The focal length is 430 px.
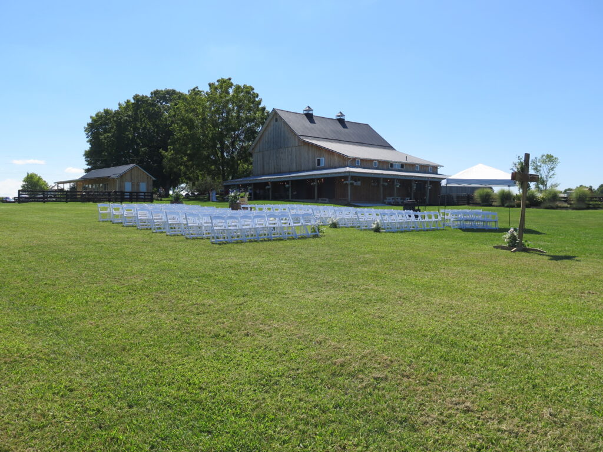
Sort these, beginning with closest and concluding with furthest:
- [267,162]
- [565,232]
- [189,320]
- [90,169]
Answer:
[189,320]
[565,232]
[267,162]
[90,169]

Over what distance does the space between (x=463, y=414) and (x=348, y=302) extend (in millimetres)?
2880

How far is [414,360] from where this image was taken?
416 cm

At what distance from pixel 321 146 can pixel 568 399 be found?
128 feet

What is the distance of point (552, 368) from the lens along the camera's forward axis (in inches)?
158

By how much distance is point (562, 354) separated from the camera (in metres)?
4.36

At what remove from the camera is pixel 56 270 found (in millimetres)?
7938

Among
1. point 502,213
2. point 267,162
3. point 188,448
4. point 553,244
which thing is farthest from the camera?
point 267,162

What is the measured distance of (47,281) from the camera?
7.09 metres

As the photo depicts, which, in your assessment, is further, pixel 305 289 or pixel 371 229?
pixel 371 229

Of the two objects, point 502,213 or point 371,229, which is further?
point 502,213

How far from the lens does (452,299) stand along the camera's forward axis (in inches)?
250

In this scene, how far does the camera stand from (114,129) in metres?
65.6

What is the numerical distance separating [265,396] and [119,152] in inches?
2720

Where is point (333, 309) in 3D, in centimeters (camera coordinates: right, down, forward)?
(42, 111, 574)

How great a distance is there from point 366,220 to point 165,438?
50.3 ft

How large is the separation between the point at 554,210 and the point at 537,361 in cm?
3663

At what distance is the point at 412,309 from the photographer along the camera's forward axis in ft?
19.0

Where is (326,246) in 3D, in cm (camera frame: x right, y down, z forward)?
(68, 56, 1187)

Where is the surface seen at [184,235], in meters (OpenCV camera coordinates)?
(-3.67, 0.30, 13.62)

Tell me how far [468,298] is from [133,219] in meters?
14.6

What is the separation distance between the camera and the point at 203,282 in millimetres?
7188

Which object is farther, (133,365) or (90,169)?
(90,169)
